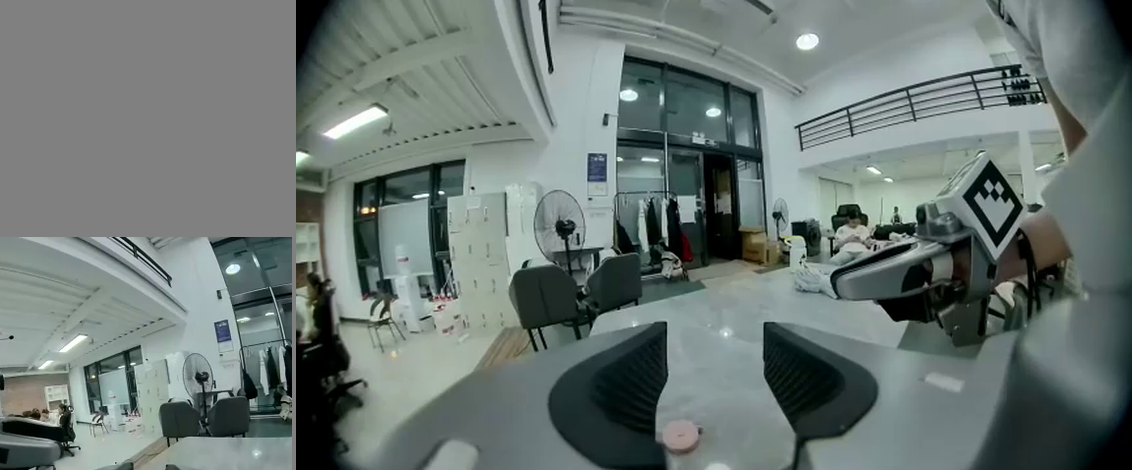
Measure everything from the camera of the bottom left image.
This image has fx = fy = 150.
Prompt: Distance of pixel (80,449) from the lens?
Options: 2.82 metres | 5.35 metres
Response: 2.82 metres

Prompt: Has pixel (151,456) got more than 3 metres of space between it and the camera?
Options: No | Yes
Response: No

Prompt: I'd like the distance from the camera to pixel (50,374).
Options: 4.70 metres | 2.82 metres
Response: 4.70 metres

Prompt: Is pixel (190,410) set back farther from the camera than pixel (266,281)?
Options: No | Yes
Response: No

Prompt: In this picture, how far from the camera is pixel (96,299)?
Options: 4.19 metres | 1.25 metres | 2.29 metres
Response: 2.29 metres

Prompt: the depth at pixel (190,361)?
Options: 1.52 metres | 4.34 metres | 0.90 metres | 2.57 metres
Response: 2.57 metres

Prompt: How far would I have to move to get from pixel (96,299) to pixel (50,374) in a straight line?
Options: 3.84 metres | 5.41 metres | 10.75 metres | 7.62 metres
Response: 3.84 metres

